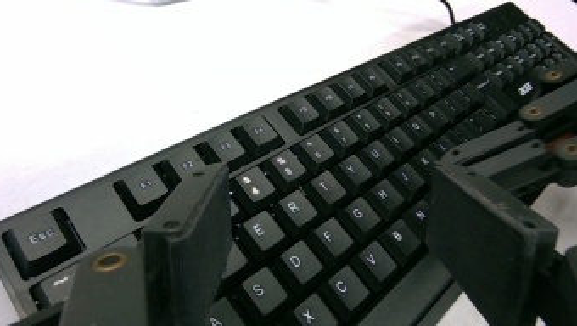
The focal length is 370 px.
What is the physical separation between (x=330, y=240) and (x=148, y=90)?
12.5 cm

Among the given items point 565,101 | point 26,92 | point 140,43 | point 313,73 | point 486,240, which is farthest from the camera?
point 313,73

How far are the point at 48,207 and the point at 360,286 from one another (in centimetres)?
12.1

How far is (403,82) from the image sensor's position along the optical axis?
0.231 meters

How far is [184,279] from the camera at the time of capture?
70mm

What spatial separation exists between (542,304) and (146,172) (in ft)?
0.437

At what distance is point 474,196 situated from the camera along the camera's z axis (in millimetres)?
81

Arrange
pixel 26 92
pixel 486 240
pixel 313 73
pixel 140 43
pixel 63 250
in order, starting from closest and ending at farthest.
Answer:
pixel 486 240 < pixel 63 250 < pixel 26 92 < pixel 140 43 < pixel 313 73

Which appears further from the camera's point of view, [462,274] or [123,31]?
[123,31]

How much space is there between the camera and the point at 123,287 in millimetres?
60

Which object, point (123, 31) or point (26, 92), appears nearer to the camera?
point (26, 92)

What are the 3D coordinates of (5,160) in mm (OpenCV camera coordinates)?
(-120, -1, 158)

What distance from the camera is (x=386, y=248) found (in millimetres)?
161

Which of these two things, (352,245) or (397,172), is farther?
(397,172)

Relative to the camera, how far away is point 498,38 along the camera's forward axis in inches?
11.62

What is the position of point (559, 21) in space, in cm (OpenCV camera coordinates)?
(31.3, -16.4, 41.2)

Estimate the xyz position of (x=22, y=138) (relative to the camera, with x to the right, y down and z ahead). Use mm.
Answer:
(-118, -11, 165)

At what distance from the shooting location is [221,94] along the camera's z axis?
0.692 feet

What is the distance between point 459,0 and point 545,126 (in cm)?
26.5

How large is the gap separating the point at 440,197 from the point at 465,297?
0.368 feet

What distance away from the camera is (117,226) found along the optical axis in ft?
0.449

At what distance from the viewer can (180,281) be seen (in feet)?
0.228

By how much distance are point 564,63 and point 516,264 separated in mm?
146
